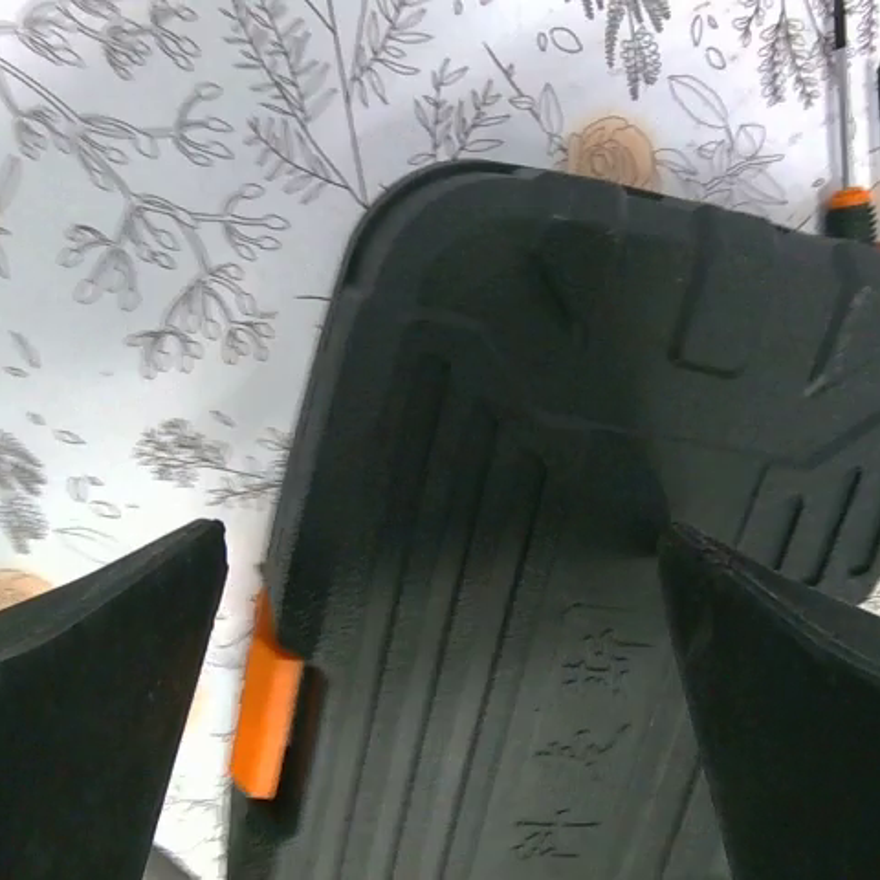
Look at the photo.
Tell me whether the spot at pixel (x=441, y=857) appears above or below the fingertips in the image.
below
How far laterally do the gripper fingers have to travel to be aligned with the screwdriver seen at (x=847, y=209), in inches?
right 5 in
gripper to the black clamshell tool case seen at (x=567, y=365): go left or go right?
right
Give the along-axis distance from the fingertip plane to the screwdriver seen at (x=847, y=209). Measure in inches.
4 in
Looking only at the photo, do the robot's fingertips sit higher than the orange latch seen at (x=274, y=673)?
yes
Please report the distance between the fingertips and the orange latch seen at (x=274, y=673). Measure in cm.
4 cm
